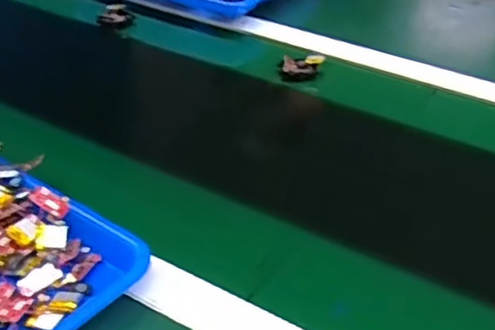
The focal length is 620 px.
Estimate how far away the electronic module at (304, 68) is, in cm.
74.9
